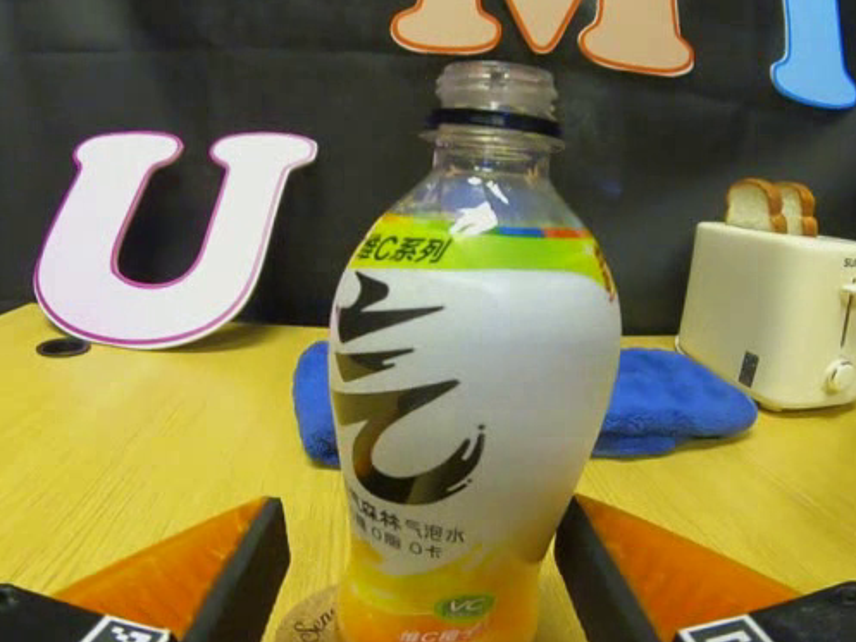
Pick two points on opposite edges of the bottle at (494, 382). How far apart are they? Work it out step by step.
Actual span ≈ 5.5 cm
Endpoints: (329, 382), (614, 382)
Span in pixels = 614 − 329 = 285 px
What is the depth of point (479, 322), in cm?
8.9
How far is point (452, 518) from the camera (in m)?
0.098
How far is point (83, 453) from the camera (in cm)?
26.9
